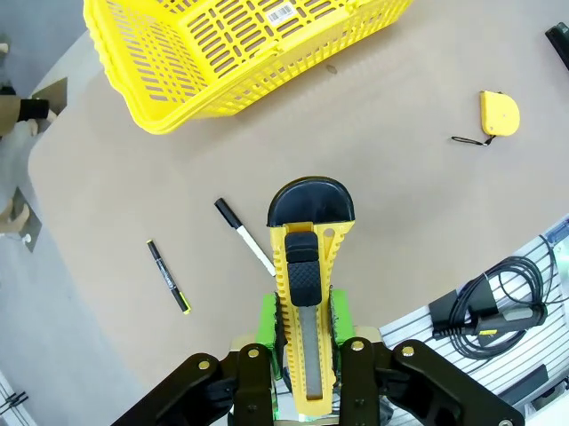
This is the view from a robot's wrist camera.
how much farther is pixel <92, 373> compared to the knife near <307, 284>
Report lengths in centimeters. 166.1 cm
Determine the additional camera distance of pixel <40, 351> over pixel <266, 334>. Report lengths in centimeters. 179.1 cm
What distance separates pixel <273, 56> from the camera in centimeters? 23.8 cm
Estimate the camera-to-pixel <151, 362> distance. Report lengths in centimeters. 53.9 cm
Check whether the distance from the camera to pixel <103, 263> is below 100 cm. yes
